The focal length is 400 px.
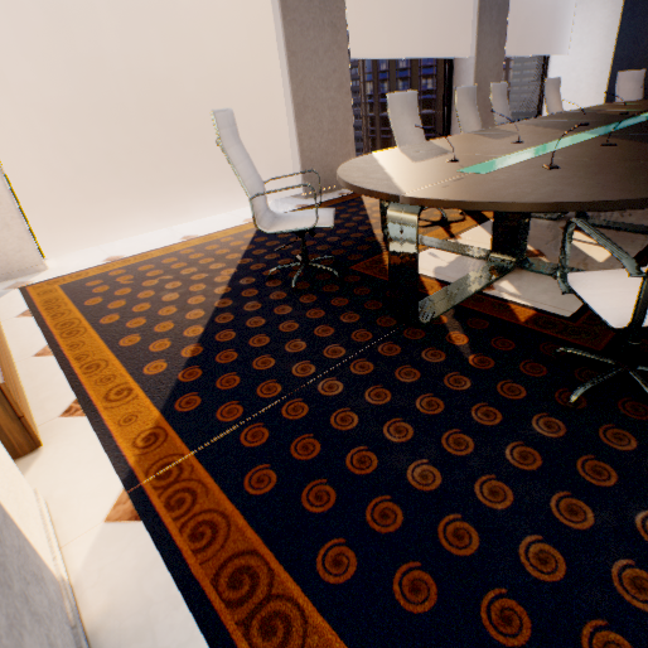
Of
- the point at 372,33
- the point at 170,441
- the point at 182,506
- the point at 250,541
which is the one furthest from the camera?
the point at 372,33

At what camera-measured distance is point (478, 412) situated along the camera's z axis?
1.64 m

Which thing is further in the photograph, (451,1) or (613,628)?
(451,1)

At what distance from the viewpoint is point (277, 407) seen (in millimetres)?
1833

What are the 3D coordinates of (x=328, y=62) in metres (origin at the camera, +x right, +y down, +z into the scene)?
(0.07, -3.30, 5.00)

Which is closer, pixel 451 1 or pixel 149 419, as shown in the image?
pixel 149 419

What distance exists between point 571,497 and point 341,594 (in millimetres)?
789

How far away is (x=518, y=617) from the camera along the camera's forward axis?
1.02 meters

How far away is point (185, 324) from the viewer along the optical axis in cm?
263

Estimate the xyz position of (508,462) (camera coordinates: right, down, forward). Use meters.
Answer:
(0.67, 0.50, 1.42)

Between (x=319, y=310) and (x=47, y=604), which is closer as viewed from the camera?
(x=47, y=604)

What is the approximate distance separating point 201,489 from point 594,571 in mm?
1258

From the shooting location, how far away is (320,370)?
80.1 inches

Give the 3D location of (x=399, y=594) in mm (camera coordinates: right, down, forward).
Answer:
(208, 734, 1106)

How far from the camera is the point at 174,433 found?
1.77 meters

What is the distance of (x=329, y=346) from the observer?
222 cm

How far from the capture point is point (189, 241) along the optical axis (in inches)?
166

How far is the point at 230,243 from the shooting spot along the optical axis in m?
4.02

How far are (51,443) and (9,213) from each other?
2744 millimetres

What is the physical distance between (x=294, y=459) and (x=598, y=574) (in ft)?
3.30

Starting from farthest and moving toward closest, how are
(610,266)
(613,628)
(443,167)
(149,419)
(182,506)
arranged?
(610,266) → (443,167) → (149,419) → (182,506) → (613,628)

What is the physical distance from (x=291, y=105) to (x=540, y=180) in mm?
3848

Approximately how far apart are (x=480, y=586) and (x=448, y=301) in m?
1.67
